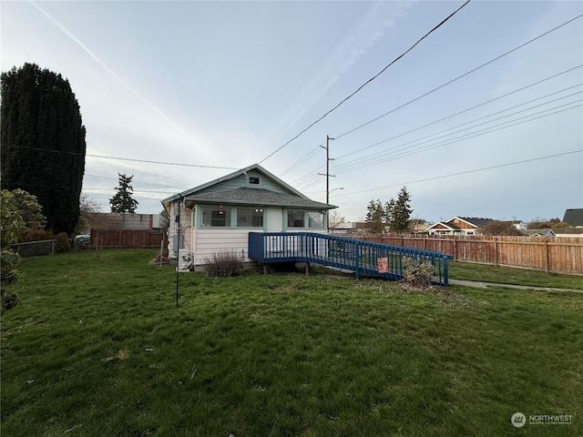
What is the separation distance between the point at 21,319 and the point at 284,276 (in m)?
6.39

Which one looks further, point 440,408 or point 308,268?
point 308,268

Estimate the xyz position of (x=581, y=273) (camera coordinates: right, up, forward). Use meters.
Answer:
(11.38, -2.16, 9.97)

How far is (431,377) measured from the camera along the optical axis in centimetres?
290

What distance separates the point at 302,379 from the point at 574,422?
8.15 feet

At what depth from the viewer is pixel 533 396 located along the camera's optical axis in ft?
8.60

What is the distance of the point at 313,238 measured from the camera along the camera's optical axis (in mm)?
9617

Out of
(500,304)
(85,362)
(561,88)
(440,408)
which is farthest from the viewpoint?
(561,88)

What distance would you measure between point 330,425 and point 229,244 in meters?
8.58

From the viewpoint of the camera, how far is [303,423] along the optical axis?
7.32ft

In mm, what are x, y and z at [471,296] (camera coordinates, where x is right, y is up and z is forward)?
(4581, -1983, 6469)

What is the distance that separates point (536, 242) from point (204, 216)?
1451cm

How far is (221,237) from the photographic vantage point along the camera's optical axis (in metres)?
10.2

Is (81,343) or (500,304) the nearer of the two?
(81,343)

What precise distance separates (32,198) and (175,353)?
3.10 meters

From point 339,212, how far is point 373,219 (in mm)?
8687

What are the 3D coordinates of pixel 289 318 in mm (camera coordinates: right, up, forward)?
(-42, -1837, 4680)

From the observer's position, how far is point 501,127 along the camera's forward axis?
50.9ft

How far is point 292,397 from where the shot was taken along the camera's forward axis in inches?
101

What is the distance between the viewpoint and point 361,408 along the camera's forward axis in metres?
2.41

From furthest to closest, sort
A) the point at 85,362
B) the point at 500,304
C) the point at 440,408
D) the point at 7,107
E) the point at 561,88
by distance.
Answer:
1. the point at 7,107
2. the point at 561,88
3. the point at 500,304
4. the point at 85,362
5. the point at 440,408

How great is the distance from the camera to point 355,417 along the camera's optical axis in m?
2.29

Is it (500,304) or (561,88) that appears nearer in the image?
(500,304)
